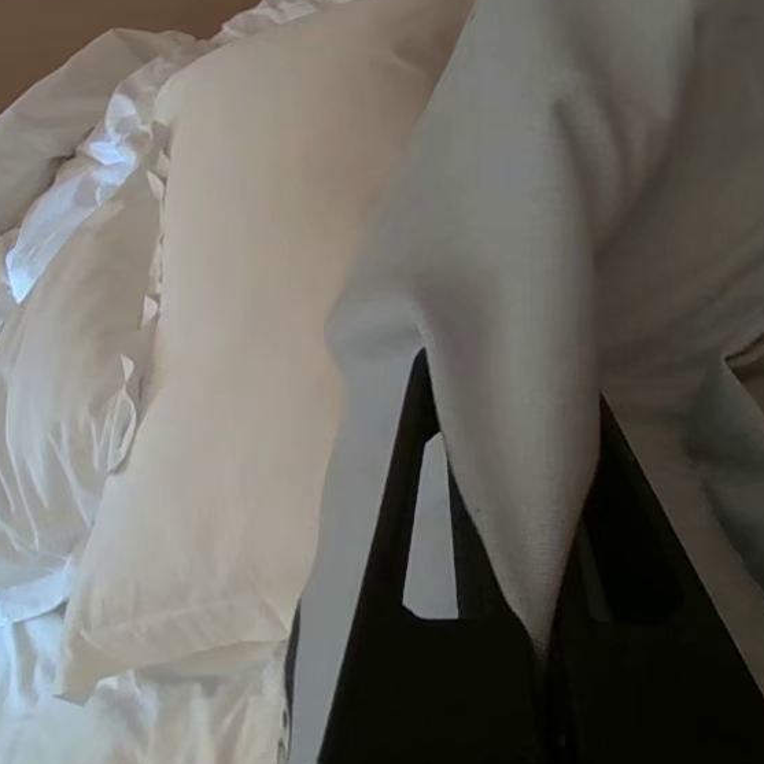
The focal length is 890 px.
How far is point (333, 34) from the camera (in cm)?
89.3
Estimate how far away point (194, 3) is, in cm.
213.8
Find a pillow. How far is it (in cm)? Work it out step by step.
Location: (290, 110)
Opposite edges: (138, 665), (327, 12)
Size in pixels = sqrt((327 - 138)^2 + (665 - 12)^2) = 680 px
True size: about 66.0 cm
Distance = focal length * true size / size in pixels = 890 * 66.0 / 680 = 86.4 cm
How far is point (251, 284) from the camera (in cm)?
73.4
